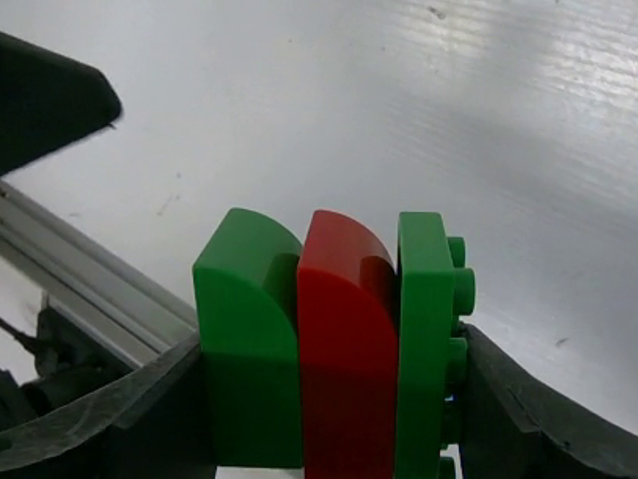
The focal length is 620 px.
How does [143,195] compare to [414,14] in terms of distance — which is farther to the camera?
[143,195]

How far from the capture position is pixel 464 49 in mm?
307

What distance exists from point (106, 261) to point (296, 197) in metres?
0.215

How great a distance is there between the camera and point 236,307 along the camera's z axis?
11.6cm

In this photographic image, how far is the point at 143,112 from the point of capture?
0.459 metres

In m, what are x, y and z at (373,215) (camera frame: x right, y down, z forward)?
(0.031, -0.013, 0.354)

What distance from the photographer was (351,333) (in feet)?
0.379

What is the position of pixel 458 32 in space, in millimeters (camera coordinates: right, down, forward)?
(70, -104, 307)

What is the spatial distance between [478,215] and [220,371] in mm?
221

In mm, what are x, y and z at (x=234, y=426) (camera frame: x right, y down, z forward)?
(-17, 39, 127)

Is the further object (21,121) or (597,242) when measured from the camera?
(597,242)

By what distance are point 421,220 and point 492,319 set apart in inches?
8.06

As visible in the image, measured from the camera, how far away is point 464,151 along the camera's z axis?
31.5 centimetres

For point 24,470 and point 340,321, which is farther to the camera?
point 340,321

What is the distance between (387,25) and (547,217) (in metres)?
0.133

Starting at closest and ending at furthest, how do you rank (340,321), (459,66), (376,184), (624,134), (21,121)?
(340,321), (21,121), (624,134), (459,66), (376,184)

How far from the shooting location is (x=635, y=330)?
0.906ft

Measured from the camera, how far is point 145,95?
1.491 ft

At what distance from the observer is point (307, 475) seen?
130 millimetres

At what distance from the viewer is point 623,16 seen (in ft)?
0.856

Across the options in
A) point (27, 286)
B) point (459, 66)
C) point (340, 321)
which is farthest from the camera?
point (27, 286)

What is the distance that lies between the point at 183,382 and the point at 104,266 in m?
0.446

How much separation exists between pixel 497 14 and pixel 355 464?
24.1 centimetres
